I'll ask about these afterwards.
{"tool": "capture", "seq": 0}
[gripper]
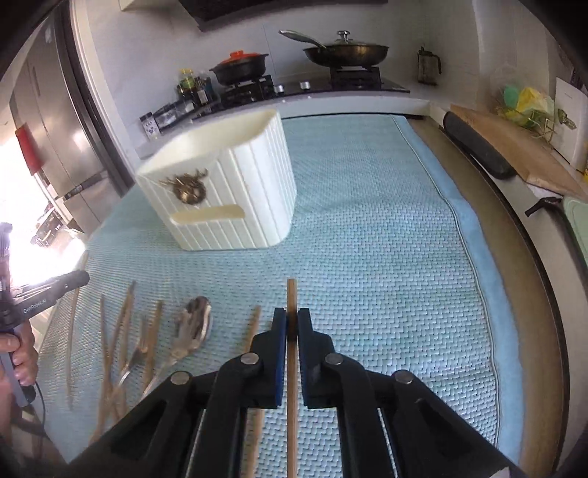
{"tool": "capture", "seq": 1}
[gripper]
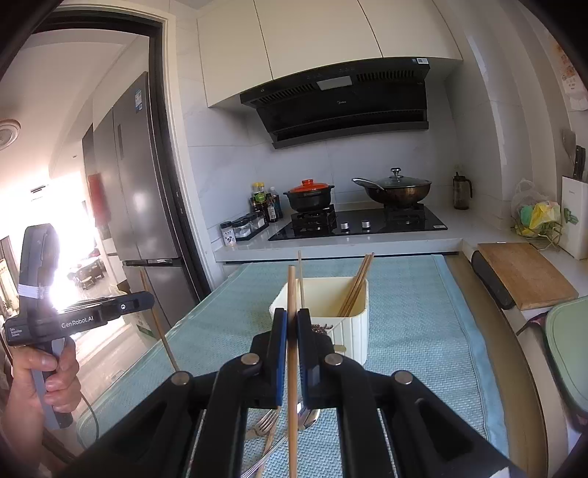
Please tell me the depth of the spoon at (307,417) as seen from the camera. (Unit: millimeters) 266 millimetres
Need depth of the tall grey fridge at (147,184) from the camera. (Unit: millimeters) 920 millimetres
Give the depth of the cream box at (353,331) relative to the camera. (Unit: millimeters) 315 millimetres
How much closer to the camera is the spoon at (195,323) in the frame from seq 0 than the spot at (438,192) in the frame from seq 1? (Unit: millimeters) 841 millimetres
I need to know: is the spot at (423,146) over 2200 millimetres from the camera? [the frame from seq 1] nope
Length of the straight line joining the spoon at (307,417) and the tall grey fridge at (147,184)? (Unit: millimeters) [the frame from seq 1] 1144 millimetres
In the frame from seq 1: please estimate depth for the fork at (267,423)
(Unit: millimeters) 275 millimetres
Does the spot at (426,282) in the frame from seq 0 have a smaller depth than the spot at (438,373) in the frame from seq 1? yep
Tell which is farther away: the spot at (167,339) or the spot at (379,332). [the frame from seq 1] the spot at (167,339)
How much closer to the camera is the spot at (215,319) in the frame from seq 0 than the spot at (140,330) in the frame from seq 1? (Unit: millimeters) 1611 millimetres
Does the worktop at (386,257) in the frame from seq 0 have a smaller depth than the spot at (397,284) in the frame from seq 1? yep
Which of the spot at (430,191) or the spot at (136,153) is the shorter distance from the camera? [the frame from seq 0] the spot at (430,191)
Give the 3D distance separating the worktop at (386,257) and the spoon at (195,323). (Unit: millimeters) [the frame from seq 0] 197 millimetres
